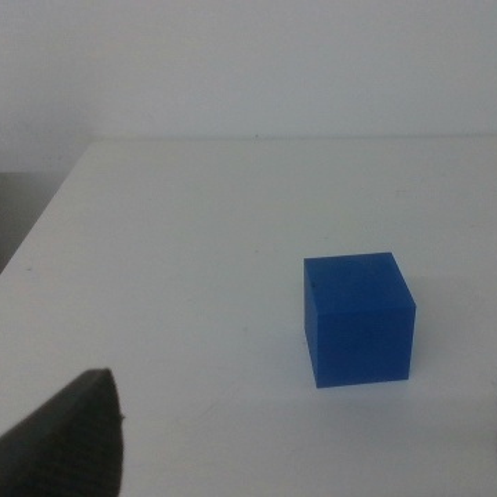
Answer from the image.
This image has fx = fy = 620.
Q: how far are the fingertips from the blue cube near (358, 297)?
Roughly 19.8 cm.
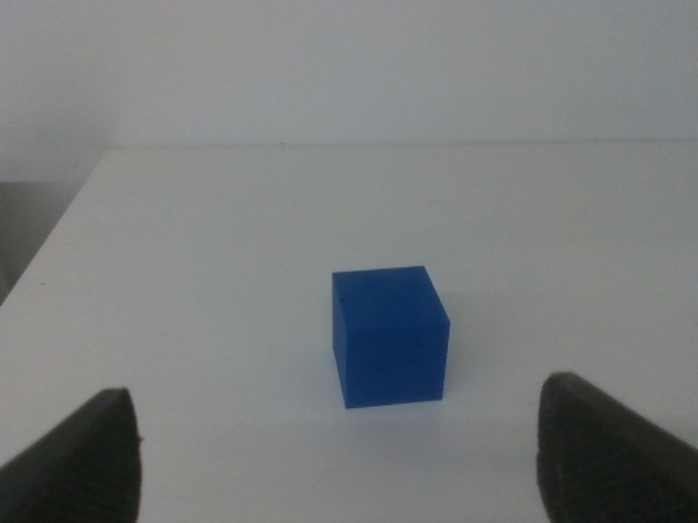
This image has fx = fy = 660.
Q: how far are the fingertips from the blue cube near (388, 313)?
Roughly 19.8 cm.
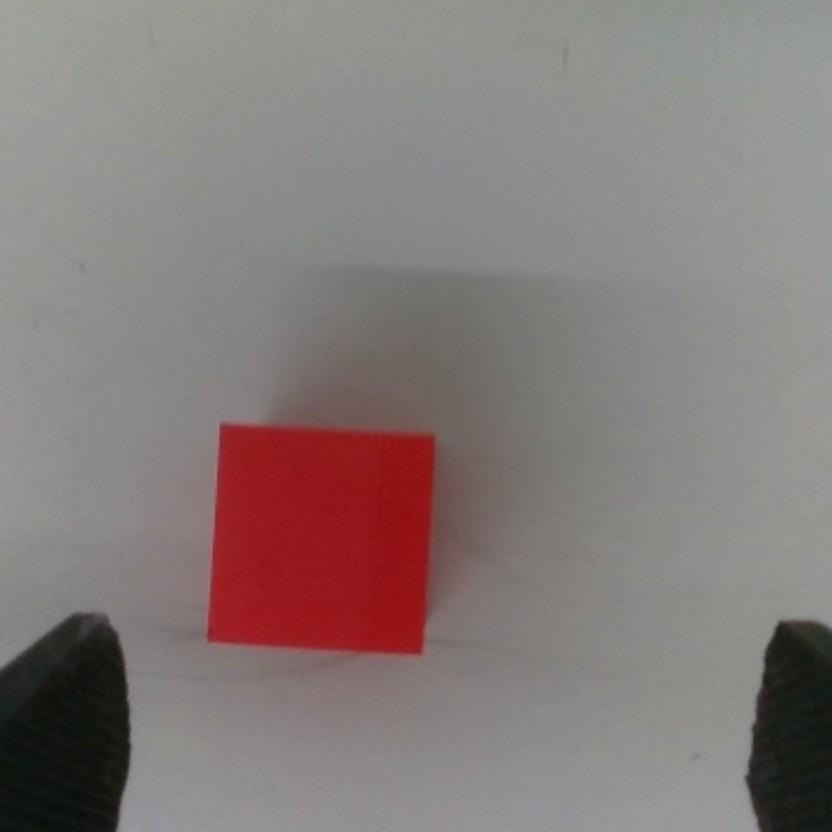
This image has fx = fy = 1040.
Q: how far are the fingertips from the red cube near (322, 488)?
Roughly 8.3 cm.
